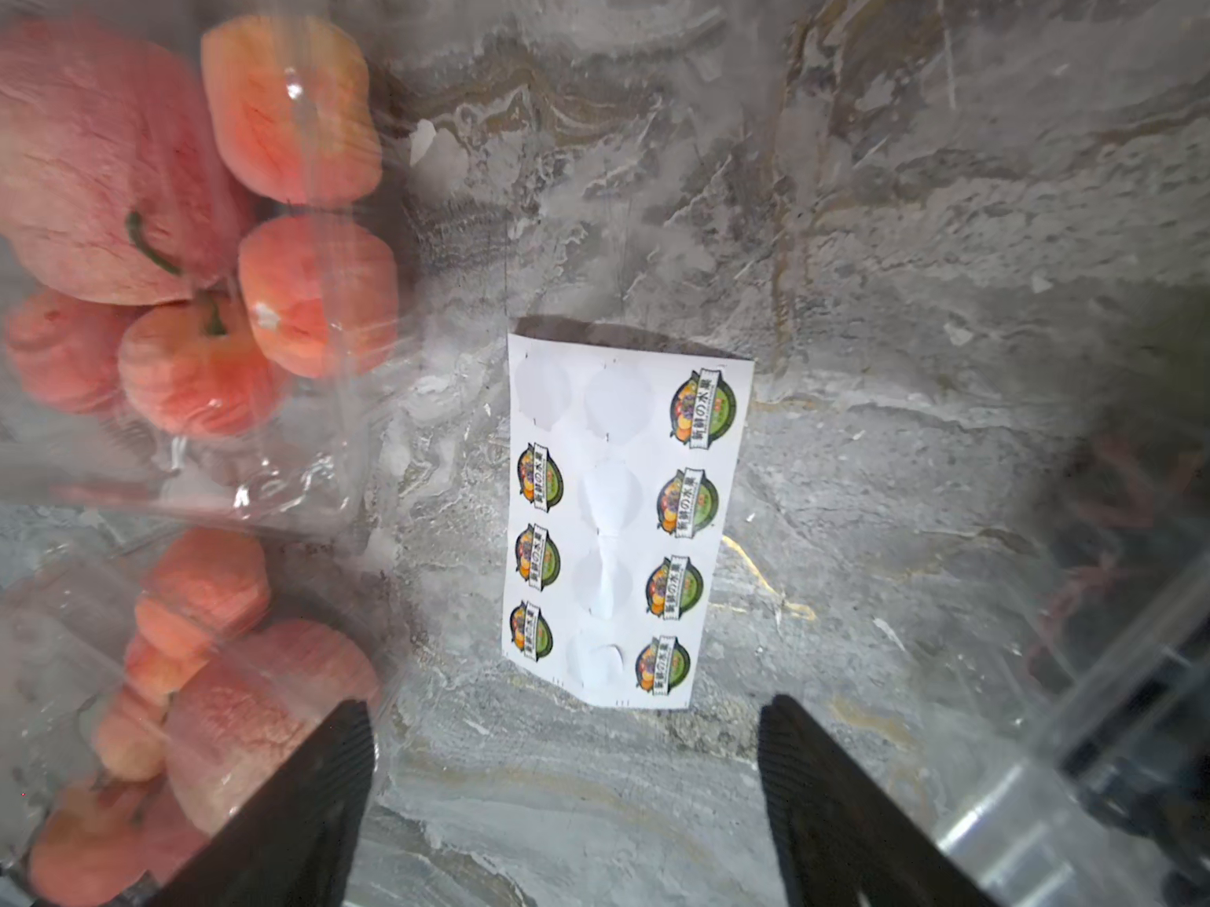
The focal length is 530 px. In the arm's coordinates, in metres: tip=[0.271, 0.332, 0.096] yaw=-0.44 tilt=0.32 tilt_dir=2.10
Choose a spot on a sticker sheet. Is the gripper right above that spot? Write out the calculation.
Sticker sheet: at (621, 521)
Where the gripper would land: (641, 519)
Error right in the picture ≈ -0.006 m
Error up in the picture ≈ -0.001 m
Picture right, in the arm's axes = (cos(yaw), sin(yaw)) = (cos(-0.44), sin(-0.44)) = (0.905, -0.426)
Picture up, in the arm's axes = (-sin(yaw), cos(yaw)) = (0.426, 0.905)
Move = error right · picture right + error up · picture up = -0.006 · (0.905, -0.426) + (-0.001) · (0.426, 0.905) = (-0.006, 0.002) m
Goal = tip + move = (0.271, 0.332) + (-0.006, 0.002) = (0.265, 0.334) m
Length of the move = √((-0.006)² + 0.002²) = 0.006 m
Lined up (within 0.02 m)? 0.006 < 0.02, so yes
